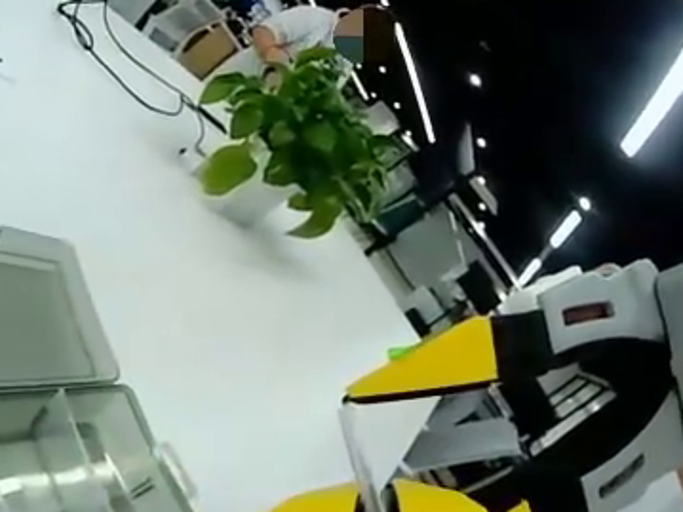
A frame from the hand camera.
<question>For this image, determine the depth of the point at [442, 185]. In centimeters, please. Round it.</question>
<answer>211 cm.</answer>
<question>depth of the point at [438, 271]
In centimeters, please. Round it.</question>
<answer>566 cm.</answer>
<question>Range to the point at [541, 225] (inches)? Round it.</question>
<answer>194 in.</answer>
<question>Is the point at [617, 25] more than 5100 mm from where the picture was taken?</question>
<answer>No.</answer>
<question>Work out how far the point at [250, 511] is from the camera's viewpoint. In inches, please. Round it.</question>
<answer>11 in.</answer>
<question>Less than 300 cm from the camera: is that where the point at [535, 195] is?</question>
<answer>No.</answer>
